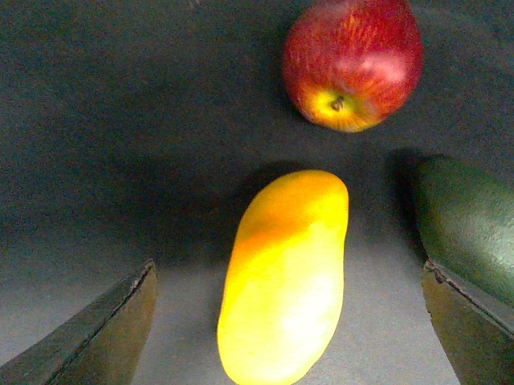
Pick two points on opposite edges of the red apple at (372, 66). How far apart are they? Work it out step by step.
True span ≈ 6.8 cm
Endpoints: (283, 66), (422, 66)
Apparent span = 422 - 283 = 139 px
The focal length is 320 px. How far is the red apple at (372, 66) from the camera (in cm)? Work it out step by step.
Depth = focal length × true span / apparent span = 320 × 6.8 / 139 = 15.7 cm
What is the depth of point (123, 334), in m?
0.078
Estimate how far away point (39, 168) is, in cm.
18.4
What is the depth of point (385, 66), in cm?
14.5
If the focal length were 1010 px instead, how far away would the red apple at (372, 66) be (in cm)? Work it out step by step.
Depth = focal length × true span / apparent span = 1010 × 6.8 / 139 = 49.4 cm
